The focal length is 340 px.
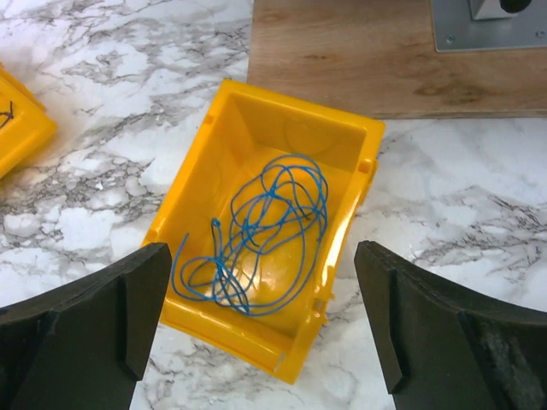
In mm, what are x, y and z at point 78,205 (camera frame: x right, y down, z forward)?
(-187, -1, 316)

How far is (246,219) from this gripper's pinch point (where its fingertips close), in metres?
0.14

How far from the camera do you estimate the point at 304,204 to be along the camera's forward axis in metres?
0.28

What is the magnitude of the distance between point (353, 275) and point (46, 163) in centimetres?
31.5

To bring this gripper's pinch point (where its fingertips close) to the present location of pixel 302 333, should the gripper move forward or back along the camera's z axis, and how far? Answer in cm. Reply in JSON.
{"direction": "forward", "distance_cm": 4.4}

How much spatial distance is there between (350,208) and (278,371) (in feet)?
0.38

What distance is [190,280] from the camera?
27.4cm

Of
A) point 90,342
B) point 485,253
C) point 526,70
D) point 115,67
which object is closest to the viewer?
point 90,342

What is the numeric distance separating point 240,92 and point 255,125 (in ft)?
0.12

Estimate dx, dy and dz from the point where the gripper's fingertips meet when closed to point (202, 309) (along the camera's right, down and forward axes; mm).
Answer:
(-45, 53, 87)

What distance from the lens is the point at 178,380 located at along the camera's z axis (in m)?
0.26

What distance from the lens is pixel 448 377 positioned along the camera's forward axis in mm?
73

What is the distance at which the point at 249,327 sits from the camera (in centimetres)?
23.7

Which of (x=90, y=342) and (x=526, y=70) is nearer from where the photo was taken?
(x=90, y=342)

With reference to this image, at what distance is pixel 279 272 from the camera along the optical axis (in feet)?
0.89

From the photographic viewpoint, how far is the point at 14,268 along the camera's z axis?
30.6 centimetres

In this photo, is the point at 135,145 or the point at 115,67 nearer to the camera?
the point at 135,145

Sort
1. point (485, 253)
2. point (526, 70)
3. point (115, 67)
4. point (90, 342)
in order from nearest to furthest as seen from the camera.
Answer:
point (90, 342) < point (485, 253) < point (526, 70) < point (115, 67)

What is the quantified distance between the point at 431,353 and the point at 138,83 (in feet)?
1.18

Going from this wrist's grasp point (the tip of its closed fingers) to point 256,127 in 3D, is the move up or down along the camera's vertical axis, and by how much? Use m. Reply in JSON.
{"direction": "up", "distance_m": 0.083}

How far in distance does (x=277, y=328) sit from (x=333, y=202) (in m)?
0.11

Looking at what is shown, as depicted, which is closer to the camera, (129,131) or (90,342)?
(90,342)

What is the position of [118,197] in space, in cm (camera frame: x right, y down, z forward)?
(-14.7, -0.8, 31.3)

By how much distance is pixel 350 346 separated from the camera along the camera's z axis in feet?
0.83

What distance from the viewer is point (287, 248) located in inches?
10.83

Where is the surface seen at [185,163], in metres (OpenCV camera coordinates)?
(-0.060, -0.029, 0.226)

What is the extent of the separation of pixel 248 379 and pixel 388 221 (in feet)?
0.55
